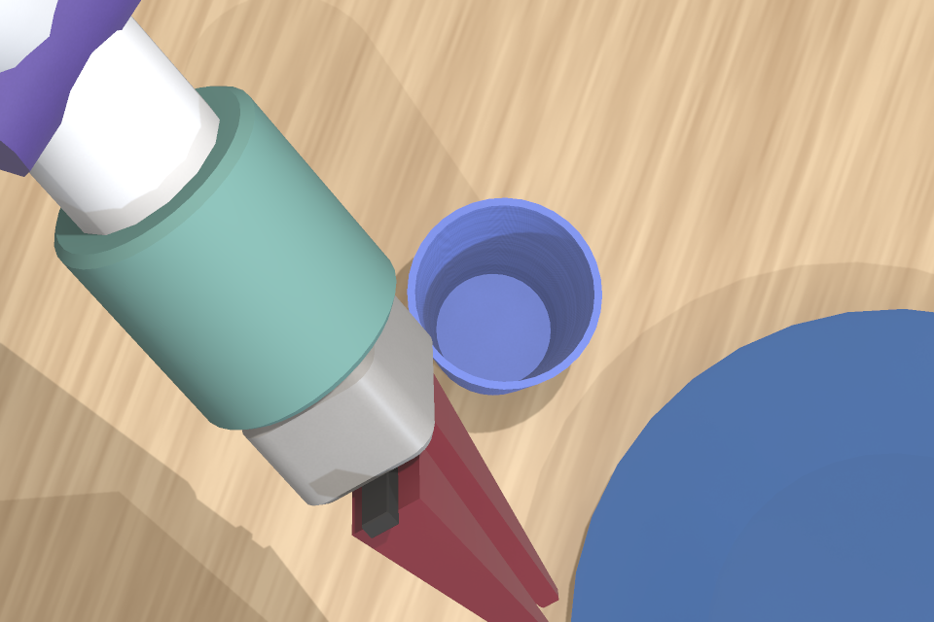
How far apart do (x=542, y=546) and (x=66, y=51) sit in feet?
1.608

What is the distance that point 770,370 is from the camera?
1.401m

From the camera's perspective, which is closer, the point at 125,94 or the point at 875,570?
the point at 125,94

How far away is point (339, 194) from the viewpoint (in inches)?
56.07

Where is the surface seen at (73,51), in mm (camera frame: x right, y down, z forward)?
(-109, -72, 965)

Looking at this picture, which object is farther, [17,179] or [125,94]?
[17,179]

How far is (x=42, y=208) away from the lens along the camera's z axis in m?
1.417

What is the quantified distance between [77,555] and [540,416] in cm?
19.5

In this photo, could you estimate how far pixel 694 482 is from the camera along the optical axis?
1397 mm

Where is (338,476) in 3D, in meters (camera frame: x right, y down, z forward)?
(-0.039, 0.050, 1.050)

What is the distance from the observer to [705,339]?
1.420 metres

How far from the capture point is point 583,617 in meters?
1.376

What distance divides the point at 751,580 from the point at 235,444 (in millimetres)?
215

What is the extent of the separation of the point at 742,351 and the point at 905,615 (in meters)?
0.125

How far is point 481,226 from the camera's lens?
136.1 centimetres

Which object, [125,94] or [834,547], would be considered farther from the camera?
[834,547]

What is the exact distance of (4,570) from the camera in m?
1.390
